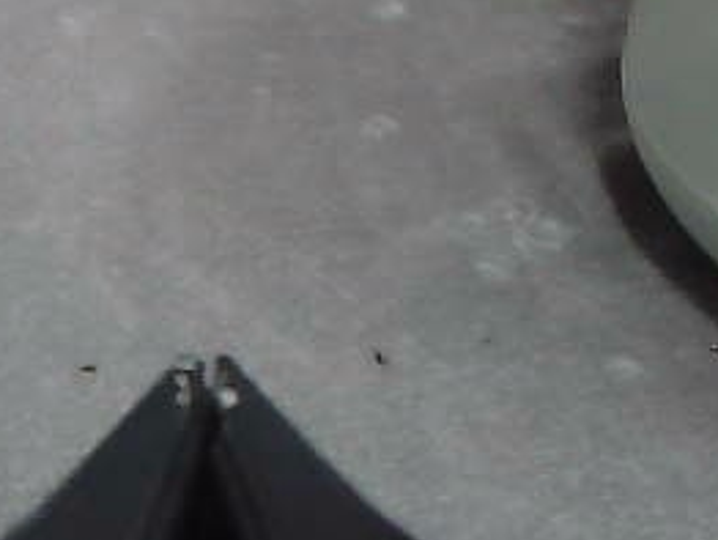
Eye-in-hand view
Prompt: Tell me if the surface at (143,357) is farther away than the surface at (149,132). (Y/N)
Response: N.

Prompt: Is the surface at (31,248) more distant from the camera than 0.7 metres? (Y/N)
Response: N.

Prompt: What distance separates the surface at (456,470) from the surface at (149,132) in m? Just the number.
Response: 0.164

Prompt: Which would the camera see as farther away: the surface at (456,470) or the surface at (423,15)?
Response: surface at (423,15)

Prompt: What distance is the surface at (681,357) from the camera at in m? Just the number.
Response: 0.322

